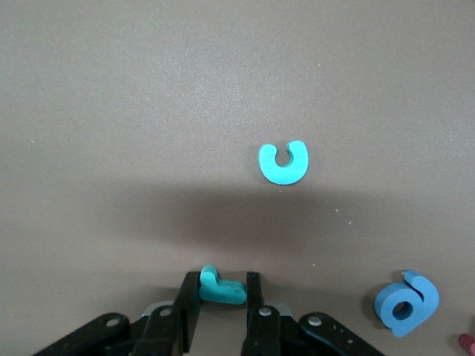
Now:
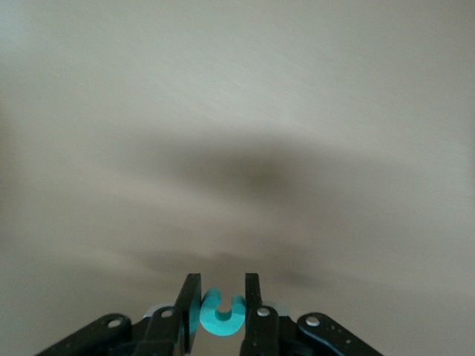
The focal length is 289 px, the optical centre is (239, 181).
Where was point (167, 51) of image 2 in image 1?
out of view
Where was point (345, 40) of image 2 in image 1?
out of view
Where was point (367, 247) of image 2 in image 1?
[264, 21]
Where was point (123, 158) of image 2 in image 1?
out of view
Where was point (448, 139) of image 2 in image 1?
out of view
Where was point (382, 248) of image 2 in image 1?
[284, 19]
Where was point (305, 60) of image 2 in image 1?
out of view
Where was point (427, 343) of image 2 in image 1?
[377, 156]
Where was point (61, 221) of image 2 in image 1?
out of view
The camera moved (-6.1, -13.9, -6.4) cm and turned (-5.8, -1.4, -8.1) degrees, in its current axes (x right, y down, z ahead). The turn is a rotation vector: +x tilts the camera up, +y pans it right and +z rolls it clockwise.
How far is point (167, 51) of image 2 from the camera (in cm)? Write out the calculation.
Match in image 1: out of view, so can't triangulate
Depth by eye ≈ 17.9 cm
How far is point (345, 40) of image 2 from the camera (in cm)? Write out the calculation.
Match in image 1: out of view, so can't triangulate
Depth by eye ≈ 17.5 cm
